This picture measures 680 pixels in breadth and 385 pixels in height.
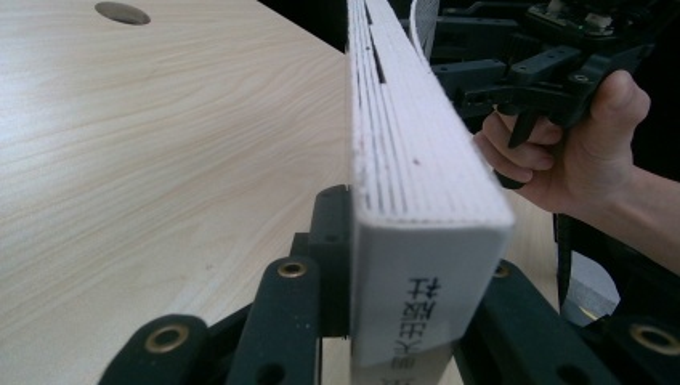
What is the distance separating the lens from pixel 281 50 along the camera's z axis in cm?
45.8

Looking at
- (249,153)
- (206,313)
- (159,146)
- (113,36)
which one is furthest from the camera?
(113,36)

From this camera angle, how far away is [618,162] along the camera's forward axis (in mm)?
206

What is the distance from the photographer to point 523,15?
203mm

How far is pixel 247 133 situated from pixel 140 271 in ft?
0.51

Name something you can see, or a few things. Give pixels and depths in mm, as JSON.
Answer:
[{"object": "book", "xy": [417, 161], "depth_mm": 54}]

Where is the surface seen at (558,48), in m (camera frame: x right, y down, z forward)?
(0.109, -0.072, 0.172)

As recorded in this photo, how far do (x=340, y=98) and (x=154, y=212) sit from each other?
27.5cm

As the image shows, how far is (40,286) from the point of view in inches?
6.30

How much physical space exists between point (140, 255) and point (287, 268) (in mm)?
151

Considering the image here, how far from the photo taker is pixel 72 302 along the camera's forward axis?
0.526ft

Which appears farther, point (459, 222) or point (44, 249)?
point (44, 249)

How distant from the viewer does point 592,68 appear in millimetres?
160

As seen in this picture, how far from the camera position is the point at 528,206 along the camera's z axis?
41.6cm

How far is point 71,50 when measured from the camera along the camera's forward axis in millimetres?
289

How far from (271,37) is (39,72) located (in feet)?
0.93

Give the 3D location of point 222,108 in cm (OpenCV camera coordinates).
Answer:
(-10.7, -7.6, 31.5)

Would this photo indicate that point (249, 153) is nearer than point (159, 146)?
No
